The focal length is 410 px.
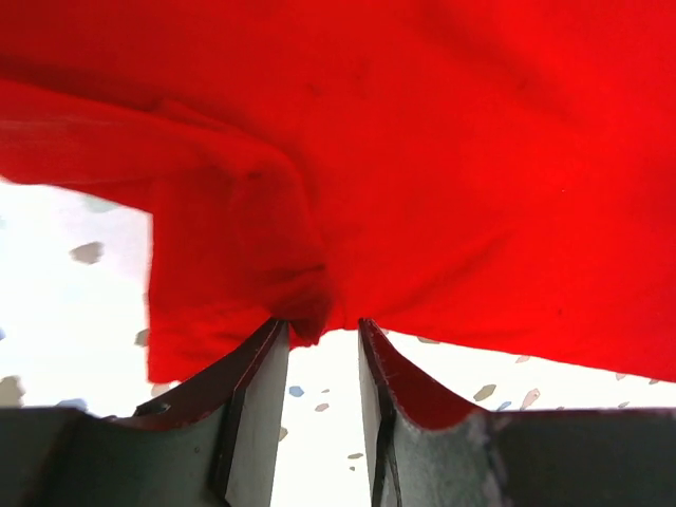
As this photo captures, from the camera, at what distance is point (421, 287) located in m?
0.193

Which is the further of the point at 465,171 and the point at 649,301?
the point at 649,301

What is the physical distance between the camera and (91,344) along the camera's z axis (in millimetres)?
170

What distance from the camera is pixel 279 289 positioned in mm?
169

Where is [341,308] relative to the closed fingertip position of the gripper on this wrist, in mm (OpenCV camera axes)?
(7, -1, 36)

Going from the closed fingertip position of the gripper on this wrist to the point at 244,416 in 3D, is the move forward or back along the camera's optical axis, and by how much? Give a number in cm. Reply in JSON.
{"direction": "back", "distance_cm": 7.0}

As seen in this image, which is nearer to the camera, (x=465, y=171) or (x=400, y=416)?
(x=400, y=416)

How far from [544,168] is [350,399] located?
0.151m

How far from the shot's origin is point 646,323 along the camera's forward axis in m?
0.254

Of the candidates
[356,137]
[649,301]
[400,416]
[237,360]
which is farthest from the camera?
[649,301]

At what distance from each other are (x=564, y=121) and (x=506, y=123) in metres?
0.027

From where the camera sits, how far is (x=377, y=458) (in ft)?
0.261

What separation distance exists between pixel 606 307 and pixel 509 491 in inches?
9.84

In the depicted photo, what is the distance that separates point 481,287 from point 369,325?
0.309 ft

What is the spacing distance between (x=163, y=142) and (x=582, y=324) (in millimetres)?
237

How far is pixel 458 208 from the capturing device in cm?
17.7

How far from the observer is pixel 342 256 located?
173 millimetres

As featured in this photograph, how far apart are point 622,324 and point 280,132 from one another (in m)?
0.235

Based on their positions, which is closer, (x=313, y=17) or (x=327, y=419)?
(x=313, y=17)

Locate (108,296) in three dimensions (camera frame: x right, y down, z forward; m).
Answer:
(-0.093, 0.015, 0.161)

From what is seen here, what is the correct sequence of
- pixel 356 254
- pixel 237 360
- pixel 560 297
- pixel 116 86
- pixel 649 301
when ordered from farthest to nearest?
pixel 649 301, pixel 560 297, pixel 356 254, pixel 116 86, pixel 237 360

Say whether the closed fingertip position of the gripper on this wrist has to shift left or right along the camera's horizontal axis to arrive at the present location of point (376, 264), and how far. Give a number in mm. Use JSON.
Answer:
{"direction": "right", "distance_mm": 22}

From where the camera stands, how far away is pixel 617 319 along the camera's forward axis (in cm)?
24.4

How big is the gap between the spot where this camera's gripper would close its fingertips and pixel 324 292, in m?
0.027

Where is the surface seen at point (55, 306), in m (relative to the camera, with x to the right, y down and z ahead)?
(-0.112, 0.019, 0.158)

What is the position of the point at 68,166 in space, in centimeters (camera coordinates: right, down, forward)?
(-8.7, -2.9, 12.8)

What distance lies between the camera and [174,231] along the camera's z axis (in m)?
0.148
